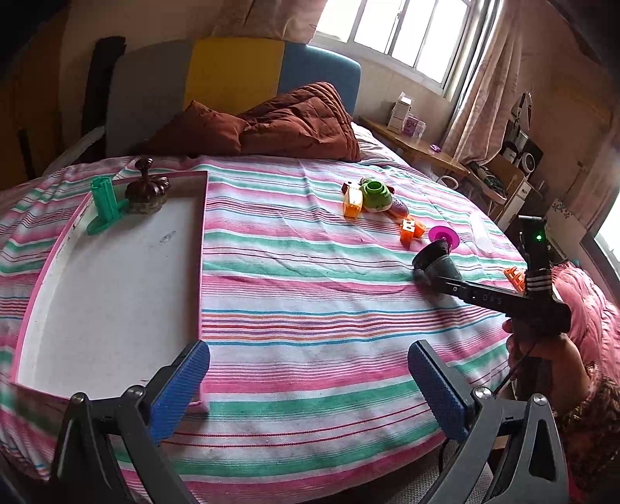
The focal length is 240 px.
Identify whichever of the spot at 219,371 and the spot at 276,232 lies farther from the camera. The spot at 276,232
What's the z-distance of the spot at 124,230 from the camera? 22.4 centimetres
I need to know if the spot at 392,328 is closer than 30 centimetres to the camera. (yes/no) Yes
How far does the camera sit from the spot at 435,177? 105.5 centimetres
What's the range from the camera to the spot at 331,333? 20.4 centimetres
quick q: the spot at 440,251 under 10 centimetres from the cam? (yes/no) No
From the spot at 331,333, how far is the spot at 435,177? 120.5 centimetres
